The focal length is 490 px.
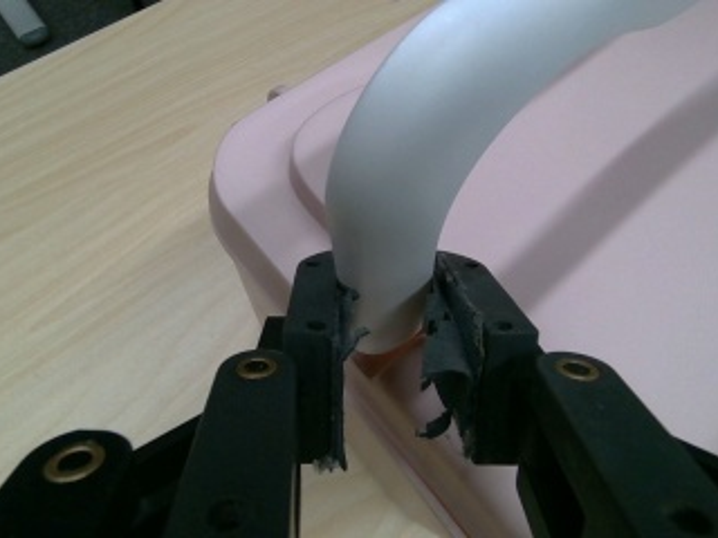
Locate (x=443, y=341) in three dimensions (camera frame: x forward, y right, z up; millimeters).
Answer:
(88, 15, -13)

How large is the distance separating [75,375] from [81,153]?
0.466 feet

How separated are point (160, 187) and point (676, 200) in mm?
266

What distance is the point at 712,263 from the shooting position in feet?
0.437

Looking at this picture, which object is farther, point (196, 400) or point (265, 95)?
point (265, 95)

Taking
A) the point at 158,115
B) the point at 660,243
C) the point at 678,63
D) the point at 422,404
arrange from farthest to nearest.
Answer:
the point at 158,115 > the point at 678,63 > the point at 660,243 > the point at 422,404

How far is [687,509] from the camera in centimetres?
4.9

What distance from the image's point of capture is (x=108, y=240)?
0.280 metres

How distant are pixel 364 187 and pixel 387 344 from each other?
4.1 cm

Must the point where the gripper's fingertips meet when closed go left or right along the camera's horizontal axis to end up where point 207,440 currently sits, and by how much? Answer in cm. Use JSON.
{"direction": "left", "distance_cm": 2.4}

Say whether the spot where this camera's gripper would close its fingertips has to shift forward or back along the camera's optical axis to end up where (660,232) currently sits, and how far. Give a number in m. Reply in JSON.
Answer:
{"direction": "forward", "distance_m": 0.023}

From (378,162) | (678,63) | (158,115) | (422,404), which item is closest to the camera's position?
(378,162)

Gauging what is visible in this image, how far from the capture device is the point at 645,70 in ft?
0.525

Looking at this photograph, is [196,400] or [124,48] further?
[124,48]

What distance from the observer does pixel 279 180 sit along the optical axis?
6.47 inches

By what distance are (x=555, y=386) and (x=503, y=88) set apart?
0.044m

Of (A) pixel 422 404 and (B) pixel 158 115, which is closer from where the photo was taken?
(A) pixel 422 404

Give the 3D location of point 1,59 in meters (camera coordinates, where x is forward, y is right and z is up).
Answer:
(1.101, -0.834, 0.489)

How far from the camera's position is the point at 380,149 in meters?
0.077

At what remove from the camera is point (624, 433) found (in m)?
0.059

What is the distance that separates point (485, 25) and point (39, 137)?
1.073 ft

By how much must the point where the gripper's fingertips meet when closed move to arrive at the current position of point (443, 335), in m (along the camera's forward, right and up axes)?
(-0.025, 0.009, -0.004)

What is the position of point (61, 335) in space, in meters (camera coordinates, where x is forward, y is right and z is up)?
(0.257, -0.161, -0.036)

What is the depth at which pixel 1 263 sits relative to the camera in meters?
0.270

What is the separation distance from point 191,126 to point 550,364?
0.986 feet

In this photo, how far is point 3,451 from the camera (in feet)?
0.765

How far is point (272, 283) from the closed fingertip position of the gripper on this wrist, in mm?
51
